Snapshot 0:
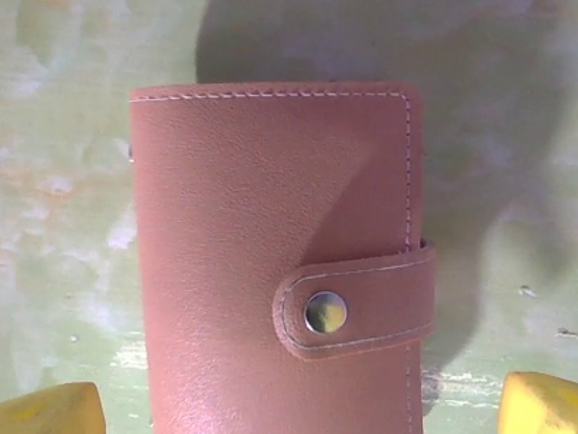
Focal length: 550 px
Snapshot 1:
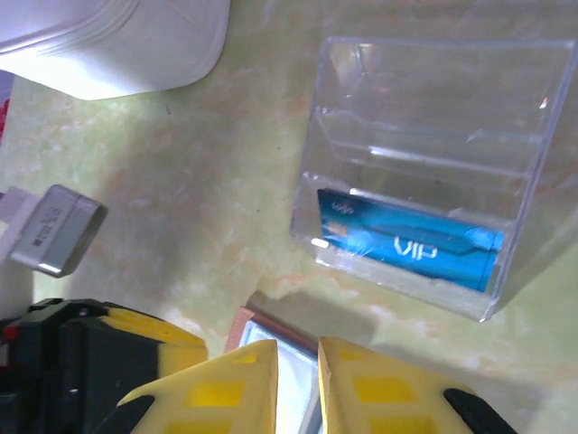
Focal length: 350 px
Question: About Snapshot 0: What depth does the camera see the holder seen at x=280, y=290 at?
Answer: I'd say 12.6 centimeters.

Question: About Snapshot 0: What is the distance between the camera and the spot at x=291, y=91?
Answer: It's roughly 12.3 centimeters from the lens.

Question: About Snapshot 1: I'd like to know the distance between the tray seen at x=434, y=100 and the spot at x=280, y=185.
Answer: approx 11.2 centimeters

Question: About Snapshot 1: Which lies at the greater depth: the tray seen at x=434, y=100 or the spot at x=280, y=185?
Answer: My answer is the spot at x=280, y=185.

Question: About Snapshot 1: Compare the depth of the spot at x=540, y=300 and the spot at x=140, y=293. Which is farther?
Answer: The spot at x=140, y=293 is further away.

